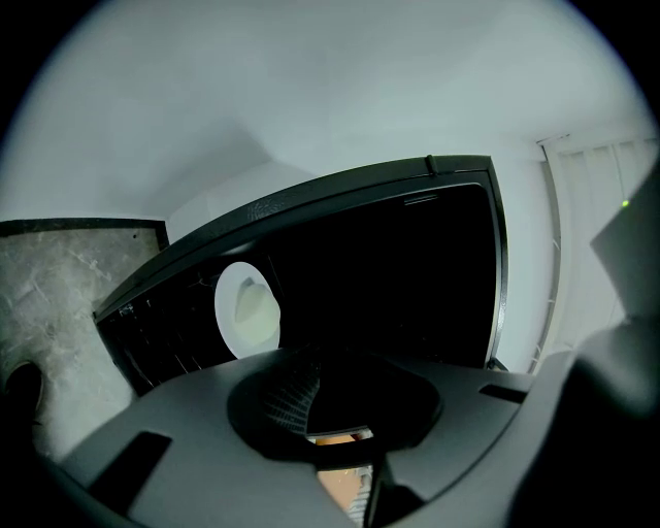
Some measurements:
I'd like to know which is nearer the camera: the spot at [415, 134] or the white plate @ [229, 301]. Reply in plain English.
Closer: the white plate @ [229, 301]

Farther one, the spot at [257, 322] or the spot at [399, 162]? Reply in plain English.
Looks like the spot at [257, 322].

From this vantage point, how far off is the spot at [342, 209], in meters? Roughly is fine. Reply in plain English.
The spot at [342, 209] sits about 0.12 metres away.

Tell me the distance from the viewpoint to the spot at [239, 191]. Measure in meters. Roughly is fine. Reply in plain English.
0.49 metres from the camera.

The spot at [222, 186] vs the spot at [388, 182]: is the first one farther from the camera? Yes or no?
Yes.

